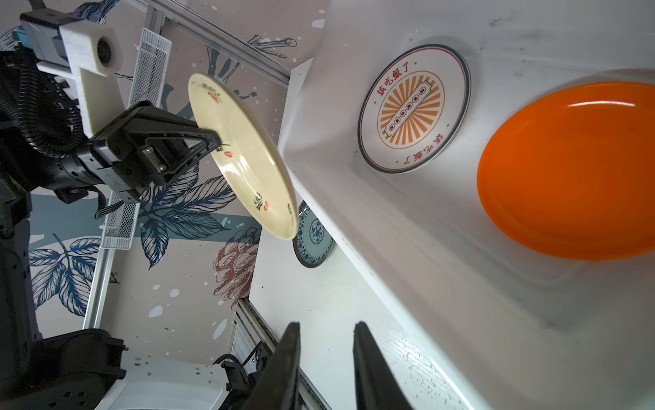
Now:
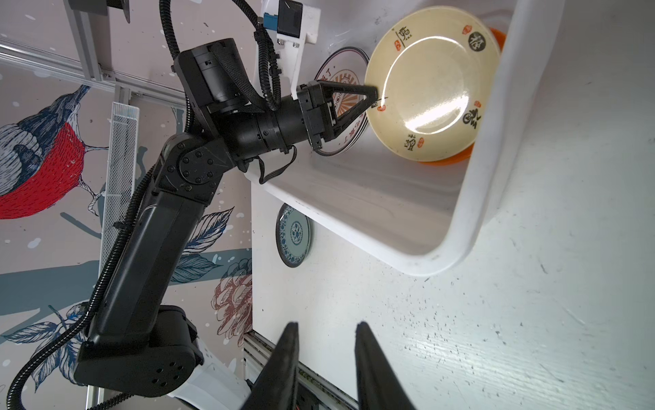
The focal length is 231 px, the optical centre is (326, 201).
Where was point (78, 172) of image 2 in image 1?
hidden
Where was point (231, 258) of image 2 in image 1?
[240, 224]
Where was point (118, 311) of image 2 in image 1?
moved
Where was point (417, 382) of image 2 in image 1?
out of view
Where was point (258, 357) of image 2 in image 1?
[248, 327]
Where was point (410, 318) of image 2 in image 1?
[430, 386]
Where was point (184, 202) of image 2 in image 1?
moved
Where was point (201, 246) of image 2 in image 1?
[213, 206]
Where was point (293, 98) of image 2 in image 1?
moved
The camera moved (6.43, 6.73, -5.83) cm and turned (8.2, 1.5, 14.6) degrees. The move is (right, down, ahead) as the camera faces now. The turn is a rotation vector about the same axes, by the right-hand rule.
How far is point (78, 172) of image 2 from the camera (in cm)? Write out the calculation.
Same point in image 1: hidden, so can't triangulate
Depth by eye ≈ 58.9 cm
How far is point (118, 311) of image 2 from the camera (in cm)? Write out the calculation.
Same point in image 1: it moved, so can't triangulate
Depth by eye ≈ 24.7 cm
